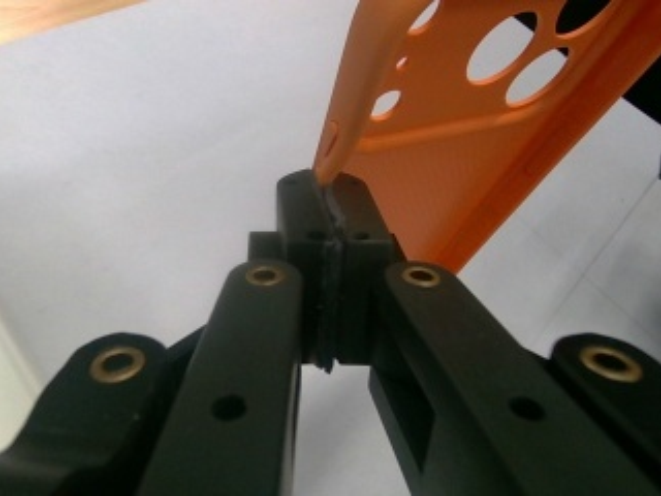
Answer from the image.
Q: Give me the depth of pixel (352,468).
A: 23.0 cm from the camera.
Q: How far away does pixel (410,346) sit from the point where this was shot?
A: 7.1 cm or so.
Q: What distance is there between the phone case at (513,114) and pixel (333,288)?
A: Around 8.3 cm, point to point.
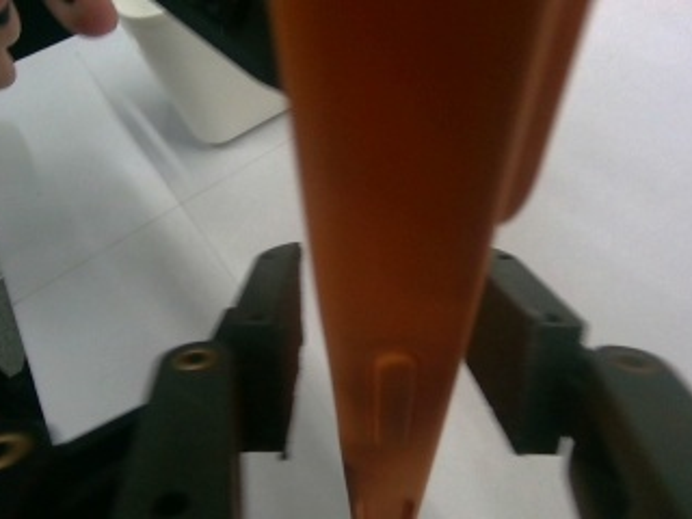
Q: Give me the depth of pixel (33,243).
A: 27.8 cm from the camera.
Q: How far away does pixel (254,61) sit from the point where this was shot?
A: 9.3 cm or so.
Q: What distance is there between pixel (83,318) and pixel (647,115)?
A: Around 33.1 cm, point to point.
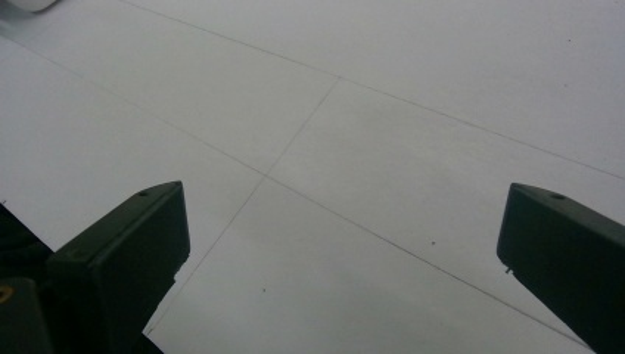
Q: Give me the depth of pixel (506,161).
A: 18.7 cm from the camera.
Q: How far away does the bare white table at (383,133) sit from the point where this was shot?
A: 20.8 cm or so.
Q: What distance is there between the bare white table at (383,133) and pixel (373,273)?
A: Around 8.9 cm, point to point.
